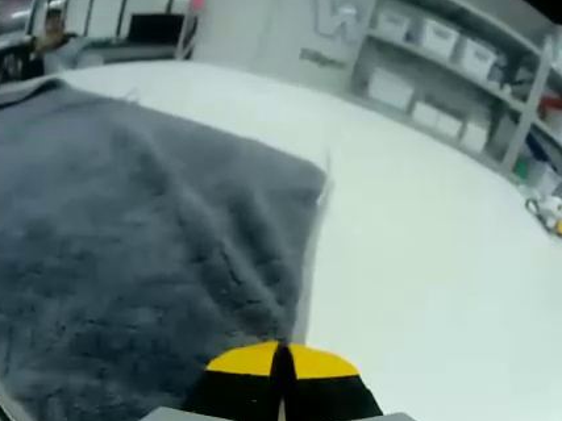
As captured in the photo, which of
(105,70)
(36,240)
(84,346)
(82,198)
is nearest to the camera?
(84,346)

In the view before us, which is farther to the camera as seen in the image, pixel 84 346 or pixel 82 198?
pixel 82 198

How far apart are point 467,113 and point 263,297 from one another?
2.992 m

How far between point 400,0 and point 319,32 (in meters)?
0.906

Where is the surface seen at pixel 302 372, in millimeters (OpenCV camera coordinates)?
(7, 55, 83)

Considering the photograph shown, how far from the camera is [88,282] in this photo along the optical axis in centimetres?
11.2

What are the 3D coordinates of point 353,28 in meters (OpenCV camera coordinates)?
(0.712, -1.773, 2.239)

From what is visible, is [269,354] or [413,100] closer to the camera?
[269,354]

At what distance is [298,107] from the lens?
605mm

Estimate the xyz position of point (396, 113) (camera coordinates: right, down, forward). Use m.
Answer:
(0.984, -0.823, 2.135)

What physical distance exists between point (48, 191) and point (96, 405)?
15.9cm

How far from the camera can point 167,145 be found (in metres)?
0.249

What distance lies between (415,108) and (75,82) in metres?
2.388

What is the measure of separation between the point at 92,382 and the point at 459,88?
120.08 inches

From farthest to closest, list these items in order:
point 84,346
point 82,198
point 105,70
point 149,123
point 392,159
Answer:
point 105,70 → point 392,159 → point 149,123 → point 82,198 → point 84,346

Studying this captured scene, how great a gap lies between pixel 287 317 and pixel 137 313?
72mm

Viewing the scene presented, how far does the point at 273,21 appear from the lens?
7.878 feet

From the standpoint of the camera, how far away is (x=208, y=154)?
0.829 feet

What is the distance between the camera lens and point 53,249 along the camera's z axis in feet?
0.384

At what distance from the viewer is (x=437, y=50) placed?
1.600 meters

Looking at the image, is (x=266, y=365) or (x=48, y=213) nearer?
(x=266, y=365)

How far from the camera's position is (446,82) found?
2180mm

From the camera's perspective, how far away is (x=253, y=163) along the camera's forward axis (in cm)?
25.7
